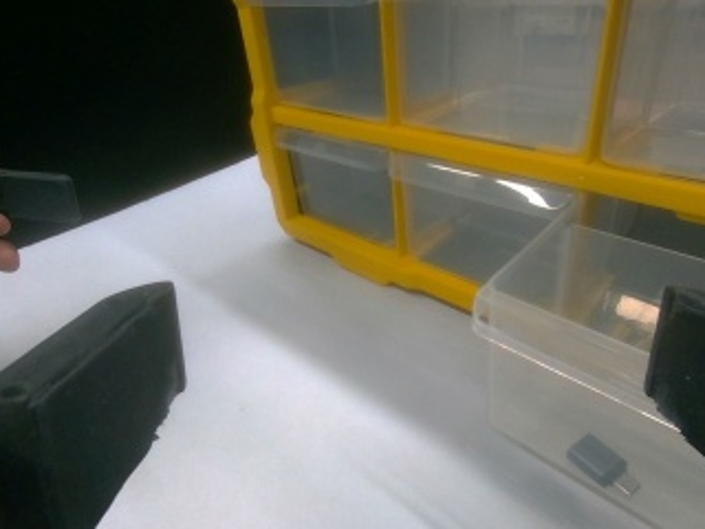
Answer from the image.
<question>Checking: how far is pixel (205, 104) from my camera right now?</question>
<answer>Approximately 57.5 cm</answer>
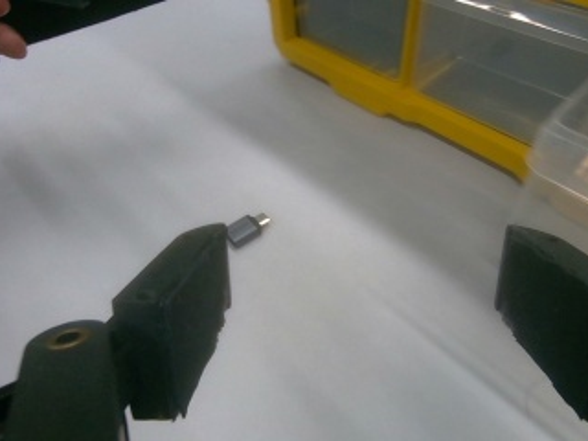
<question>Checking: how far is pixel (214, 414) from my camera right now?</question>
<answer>Approximately 17.8 cm</answer>
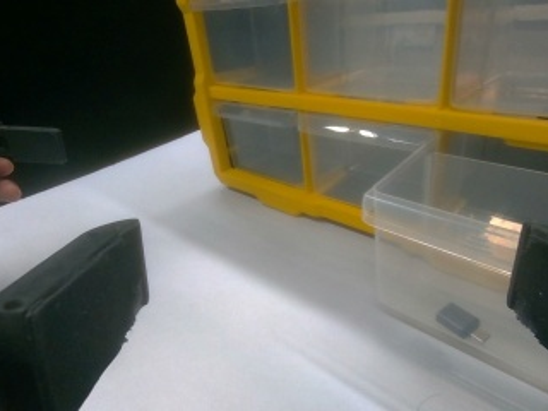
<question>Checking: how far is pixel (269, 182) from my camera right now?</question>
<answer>Approximately 39.5 cm</answer>
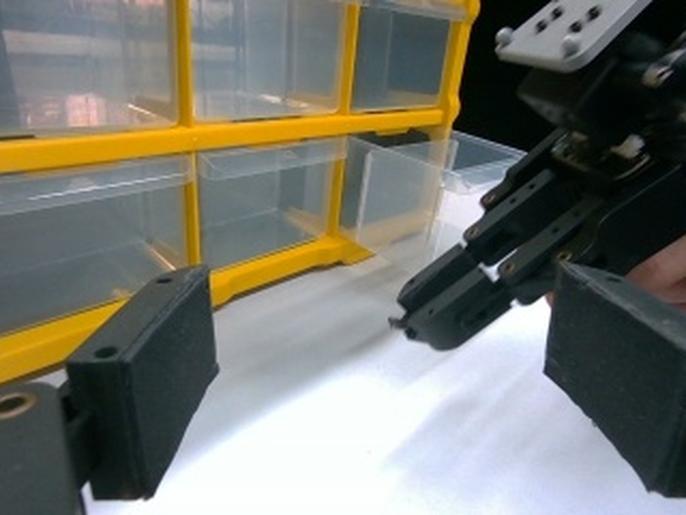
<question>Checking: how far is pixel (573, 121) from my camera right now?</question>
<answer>Approximately 17.0 cm</answer>
